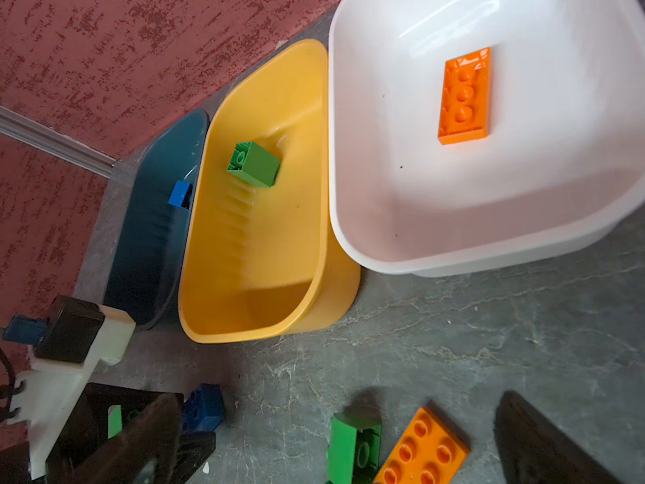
> The orange brick at x=411, y=483 and the square green brick at x=253, y=166: which one is closer to the gripper's fingertips?
orange brick
> To come in line with the gripper, should the yellow tub at x=269, y=274 be moved right or left in this photo?
right
> With the camera as the reference point, is the orange brick at x=411, y=483 farther or closer than the yellow tub at x=269, y=274?
closer
> Which vertical direction in the frame gets the yellow tub at x=269, y=274 over to the square green brick at x=253, y=166?
up
